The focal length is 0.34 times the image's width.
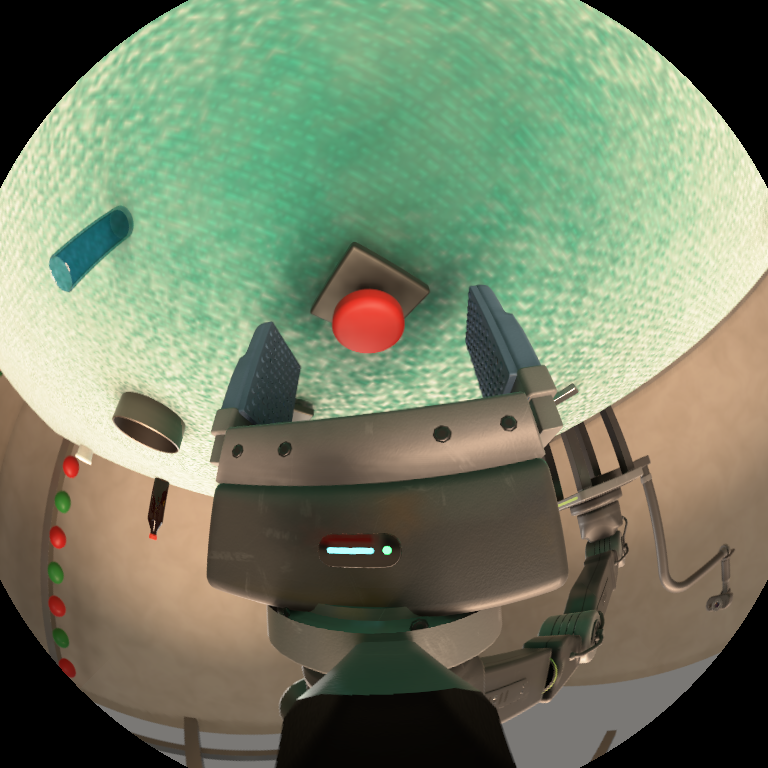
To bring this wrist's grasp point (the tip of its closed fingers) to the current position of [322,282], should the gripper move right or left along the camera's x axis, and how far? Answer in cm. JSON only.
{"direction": "left", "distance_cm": 3.0}

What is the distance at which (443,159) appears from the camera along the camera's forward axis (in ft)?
0.278

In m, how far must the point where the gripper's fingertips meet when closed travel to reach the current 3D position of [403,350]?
0.065

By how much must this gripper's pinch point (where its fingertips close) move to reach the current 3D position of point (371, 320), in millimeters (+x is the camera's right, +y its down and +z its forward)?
(0, -2, -11)

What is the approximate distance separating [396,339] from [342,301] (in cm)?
3.3

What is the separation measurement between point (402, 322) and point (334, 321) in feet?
0.106

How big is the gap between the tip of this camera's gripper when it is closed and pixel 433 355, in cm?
8.1

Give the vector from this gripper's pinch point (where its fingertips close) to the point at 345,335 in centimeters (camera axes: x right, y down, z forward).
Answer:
(-1.4, 0.4, -0.4)

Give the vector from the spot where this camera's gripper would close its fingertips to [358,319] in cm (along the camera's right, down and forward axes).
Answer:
(-0.6, -0.2, -1.2)

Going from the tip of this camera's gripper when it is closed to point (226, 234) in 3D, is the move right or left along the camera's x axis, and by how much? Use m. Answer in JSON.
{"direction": "left", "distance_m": 0.080}

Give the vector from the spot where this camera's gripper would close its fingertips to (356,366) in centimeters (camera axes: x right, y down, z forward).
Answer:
(-1.6, 1.4, 7.5)

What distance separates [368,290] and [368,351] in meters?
0.033

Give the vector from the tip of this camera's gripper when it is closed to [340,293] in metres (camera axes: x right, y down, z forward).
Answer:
(-0.018, -0.021, 0.003)

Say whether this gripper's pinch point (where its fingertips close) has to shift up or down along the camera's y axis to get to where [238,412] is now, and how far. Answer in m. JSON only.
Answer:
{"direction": "down", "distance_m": 0.038}

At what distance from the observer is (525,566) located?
0.131 feet

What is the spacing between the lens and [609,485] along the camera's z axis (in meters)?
0.347

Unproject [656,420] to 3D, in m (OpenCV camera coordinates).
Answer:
(2.912, 0.390, 1.652)

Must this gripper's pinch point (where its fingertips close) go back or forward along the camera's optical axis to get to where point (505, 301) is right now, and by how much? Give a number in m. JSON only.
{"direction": "forward", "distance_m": 0.026}

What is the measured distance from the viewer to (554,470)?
20.72 inches

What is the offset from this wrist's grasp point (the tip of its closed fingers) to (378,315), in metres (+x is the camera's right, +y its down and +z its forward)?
(0.003, -0.004, -0.013)
